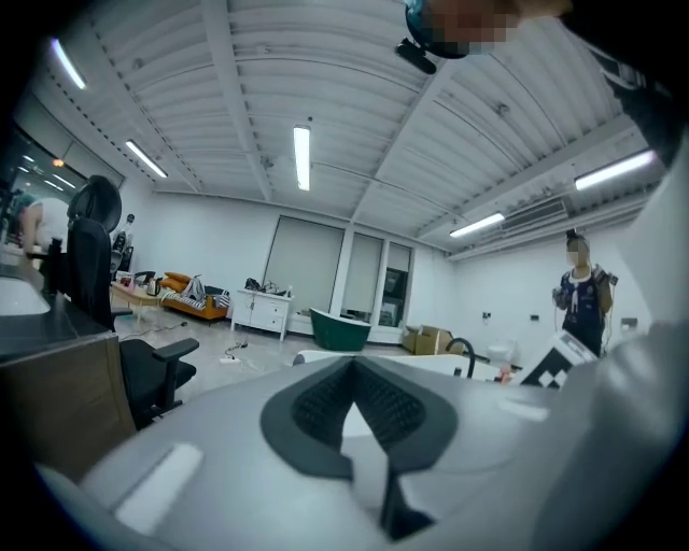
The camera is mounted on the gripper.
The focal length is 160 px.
Tell me which of pixel column 421, row 178 and pixel column 441, row 222 sits nearer to the lens.
pixel column 421, row 178
How far is pixel column 441, row 222 from pixel column 348, row 159, in cm?
211
Which is closer: pixel column 271, row 224, pixel column 416, row 192?
pixel column 416, row 192
Need depth of pixel column 405, row 326 from the camera. I need it in cm.
350
Can you tell how far pixel column 416, row 341 is from the camera, in cm?
293
